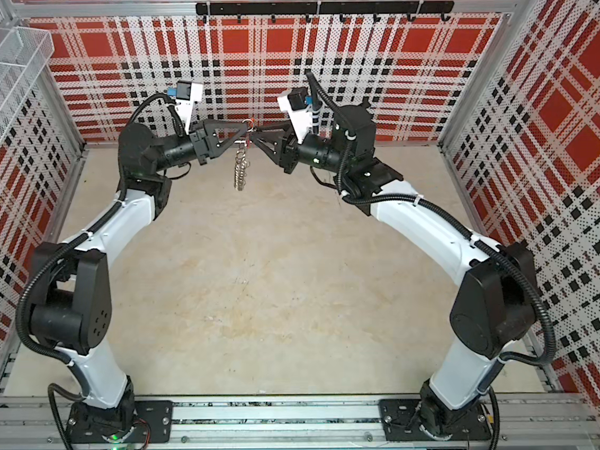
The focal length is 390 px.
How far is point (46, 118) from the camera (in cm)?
112.2
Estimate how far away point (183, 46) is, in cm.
103.6
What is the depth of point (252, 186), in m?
1.11
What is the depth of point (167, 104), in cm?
68.5
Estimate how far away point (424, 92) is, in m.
1.15
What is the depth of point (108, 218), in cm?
57.2
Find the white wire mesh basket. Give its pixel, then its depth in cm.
(28, 49), 93.7 cm
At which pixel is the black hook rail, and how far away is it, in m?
(274, 8), 0.910 m
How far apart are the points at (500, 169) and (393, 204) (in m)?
0.64
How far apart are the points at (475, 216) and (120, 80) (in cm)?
109.5
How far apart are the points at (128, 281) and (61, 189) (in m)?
0.43
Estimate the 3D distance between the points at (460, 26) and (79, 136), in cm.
114.9
